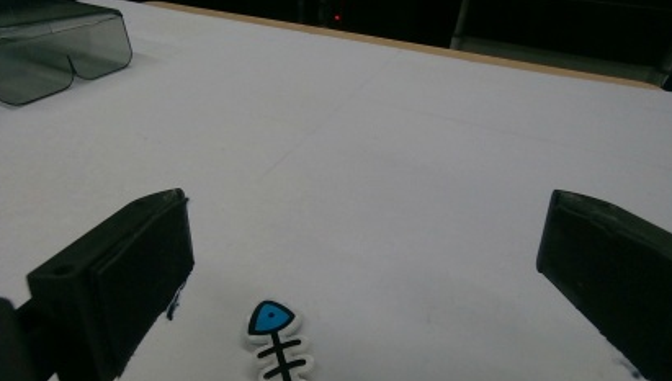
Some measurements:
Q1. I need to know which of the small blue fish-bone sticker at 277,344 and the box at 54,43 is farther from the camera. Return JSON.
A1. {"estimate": "box"}

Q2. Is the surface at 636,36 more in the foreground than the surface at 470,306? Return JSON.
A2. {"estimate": false}

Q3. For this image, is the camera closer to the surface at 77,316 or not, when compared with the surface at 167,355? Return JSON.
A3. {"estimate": true}

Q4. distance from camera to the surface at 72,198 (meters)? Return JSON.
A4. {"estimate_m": 0.192}

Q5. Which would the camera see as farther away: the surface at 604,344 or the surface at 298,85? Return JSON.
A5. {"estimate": "surface at 298,85"}

